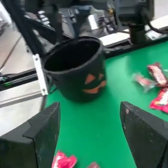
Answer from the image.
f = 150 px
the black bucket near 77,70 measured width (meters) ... 0.146
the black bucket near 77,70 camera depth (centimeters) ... 33.4
